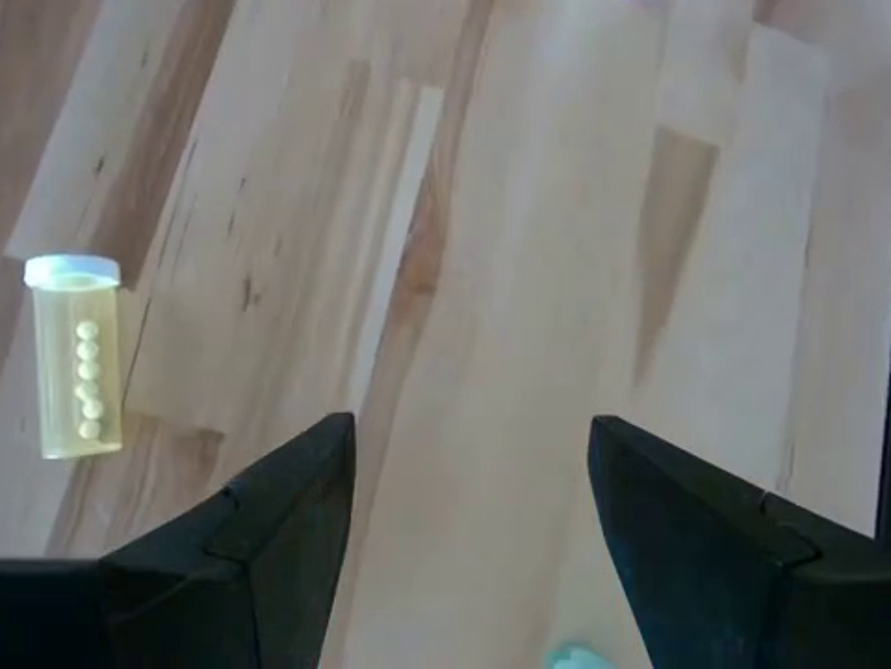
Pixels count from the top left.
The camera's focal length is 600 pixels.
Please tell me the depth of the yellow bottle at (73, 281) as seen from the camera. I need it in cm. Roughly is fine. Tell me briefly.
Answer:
The camera sees the yellow bottle at (73, 281) at a depth of 19 centimeters.
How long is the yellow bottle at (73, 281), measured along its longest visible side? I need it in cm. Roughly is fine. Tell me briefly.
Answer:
The span of the yellow bottle at (73, 281) along its longest direction is 6 centimeters.
